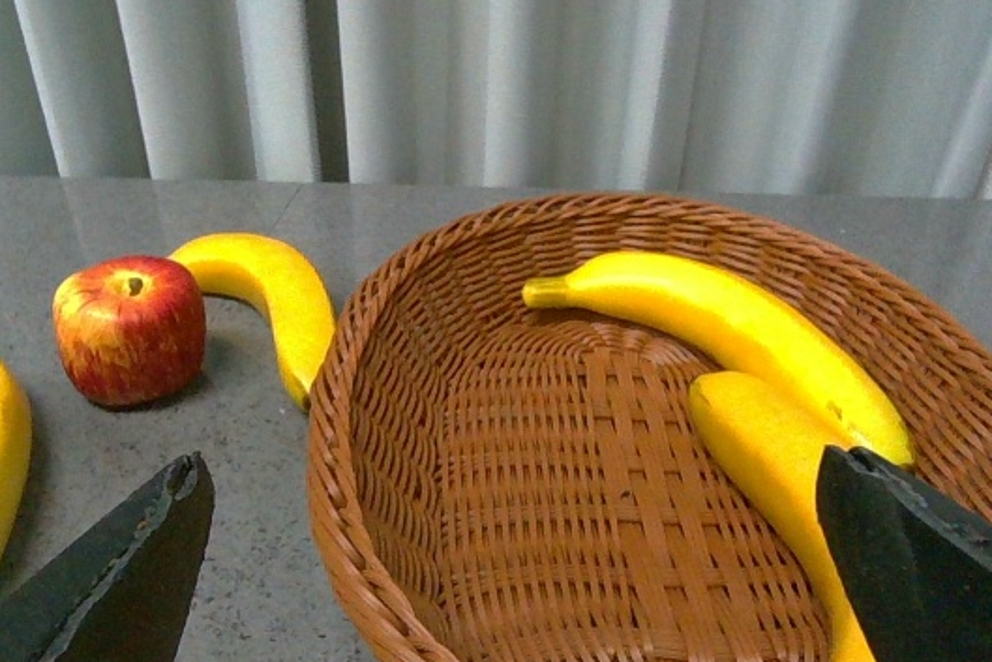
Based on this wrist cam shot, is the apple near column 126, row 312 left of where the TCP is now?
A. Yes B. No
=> A
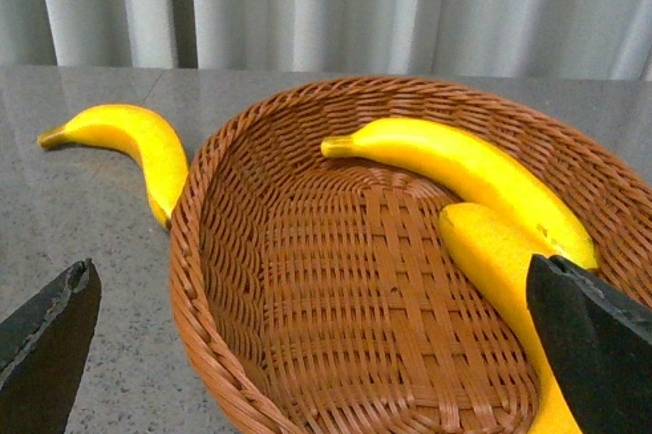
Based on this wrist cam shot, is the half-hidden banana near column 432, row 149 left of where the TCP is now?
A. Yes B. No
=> B
